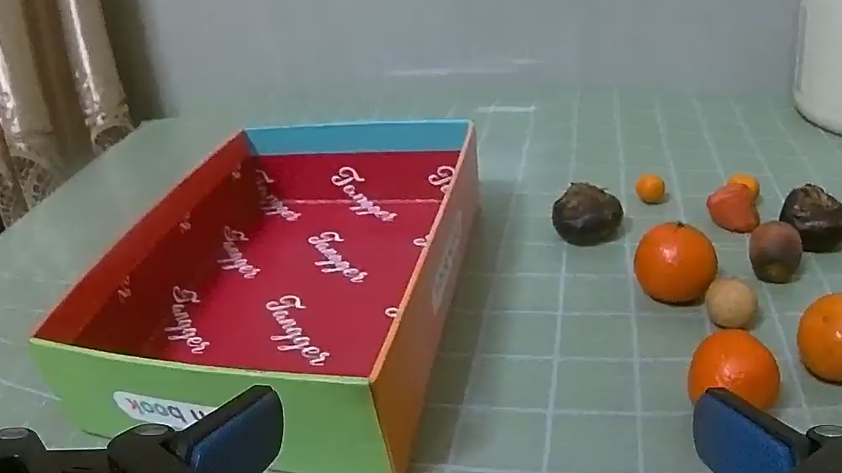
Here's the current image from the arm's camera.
If the dark wrinkled fruit @ (586, 216) were slid straight toward the brown fruit @ (777, 246), would it move left or right across the image?
right
To have a horizontal scan of the image reach the brown fruit @ (777, 246) before the dark wrinkled fruit @ (586, 216), should it begin at the left or right edge?
right
